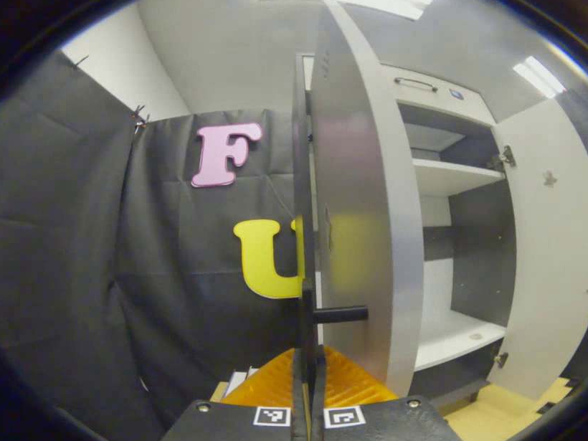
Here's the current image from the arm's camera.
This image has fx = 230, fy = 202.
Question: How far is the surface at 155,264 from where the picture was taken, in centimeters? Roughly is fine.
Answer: 63cm

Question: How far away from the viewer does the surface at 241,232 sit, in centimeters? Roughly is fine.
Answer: 66cm

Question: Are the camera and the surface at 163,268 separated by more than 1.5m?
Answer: No

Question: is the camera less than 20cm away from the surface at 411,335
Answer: Yes

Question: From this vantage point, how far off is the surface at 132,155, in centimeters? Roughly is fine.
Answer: 69cm

